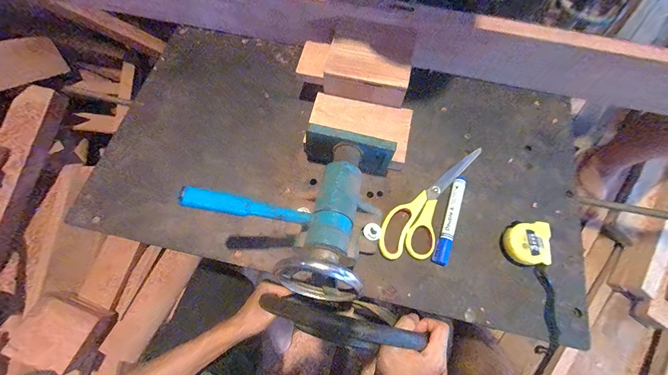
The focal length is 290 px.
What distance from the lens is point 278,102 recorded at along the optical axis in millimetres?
506

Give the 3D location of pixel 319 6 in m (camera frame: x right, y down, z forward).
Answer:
(-0.023, -0.289, 0.461)

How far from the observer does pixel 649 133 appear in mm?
794

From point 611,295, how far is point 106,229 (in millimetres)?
1334

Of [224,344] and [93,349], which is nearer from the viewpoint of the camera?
[224,344]

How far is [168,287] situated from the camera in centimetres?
87.7

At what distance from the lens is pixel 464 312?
15.25 inches

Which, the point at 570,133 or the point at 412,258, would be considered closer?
the point at 412,258

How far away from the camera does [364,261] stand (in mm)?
404

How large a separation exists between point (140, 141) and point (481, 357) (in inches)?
27.71

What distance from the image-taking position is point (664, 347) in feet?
2.85

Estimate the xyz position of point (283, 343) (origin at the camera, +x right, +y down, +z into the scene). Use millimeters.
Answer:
(-159, 487, 899)

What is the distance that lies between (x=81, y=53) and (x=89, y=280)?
65.5 cm

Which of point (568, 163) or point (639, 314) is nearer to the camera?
point (568, 163)

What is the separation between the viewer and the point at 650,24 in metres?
1.13

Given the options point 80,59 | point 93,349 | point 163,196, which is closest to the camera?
point 163,196

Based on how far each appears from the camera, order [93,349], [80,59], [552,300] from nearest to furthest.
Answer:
[552,300], [93,349], [80,59]

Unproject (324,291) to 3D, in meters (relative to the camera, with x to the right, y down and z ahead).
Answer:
(-0.011, 0.118, 0.329)

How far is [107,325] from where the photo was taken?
2.580ft

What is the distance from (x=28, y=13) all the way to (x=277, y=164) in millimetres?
807

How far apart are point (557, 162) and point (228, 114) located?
553 millimetres

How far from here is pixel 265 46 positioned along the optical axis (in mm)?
547

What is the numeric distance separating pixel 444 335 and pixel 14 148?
1105 mm
